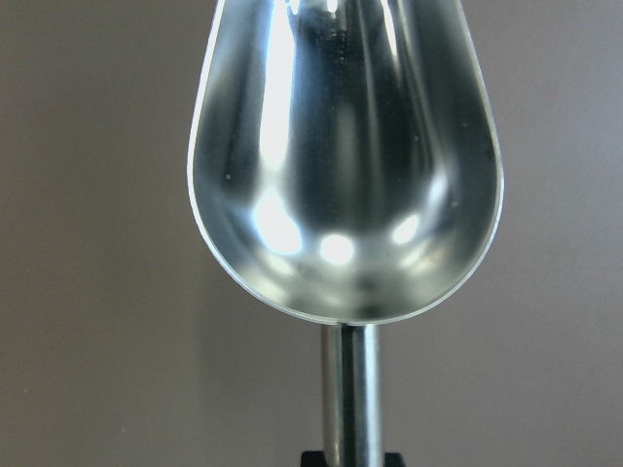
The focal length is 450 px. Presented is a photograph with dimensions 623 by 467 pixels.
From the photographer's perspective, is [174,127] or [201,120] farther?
[174,127]

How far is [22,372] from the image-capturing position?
224mm

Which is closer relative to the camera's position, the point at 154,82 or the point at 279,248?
the point at 279,248

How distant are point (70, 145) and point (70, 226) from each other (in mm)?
41

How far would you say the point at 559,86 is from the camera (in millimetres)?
237

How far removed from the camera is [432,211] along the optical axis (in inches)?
5.52

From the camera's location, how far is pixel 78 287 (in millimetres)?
226

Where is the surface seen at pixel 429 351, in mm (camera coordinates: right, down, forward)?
(60, 62, 232)

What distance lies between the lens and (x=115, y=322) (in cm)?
22.6

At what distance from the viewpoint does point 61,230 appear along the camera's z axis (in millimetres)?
226

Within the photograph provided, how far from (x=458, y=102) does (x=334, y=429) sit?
4.60 inches

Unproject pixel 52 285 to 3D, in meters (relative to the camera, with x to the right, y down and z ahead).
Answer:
(-0.130, 0.027, 0.225)

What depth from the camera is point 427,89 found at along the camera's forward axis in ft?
0.504

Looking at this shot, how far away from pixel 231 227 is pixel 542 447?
20.7cm

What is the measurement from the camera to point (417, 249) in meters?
0.138

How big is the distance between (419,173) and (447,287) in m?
0.037

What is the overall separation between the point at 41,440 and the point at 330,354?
180 mm

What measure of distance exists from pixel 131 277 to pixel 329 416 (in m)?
0.138

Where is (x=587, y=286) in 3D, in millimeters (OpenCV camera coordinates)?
(144, 29, 235)

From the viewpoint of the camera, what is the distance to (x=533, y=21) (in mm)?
237
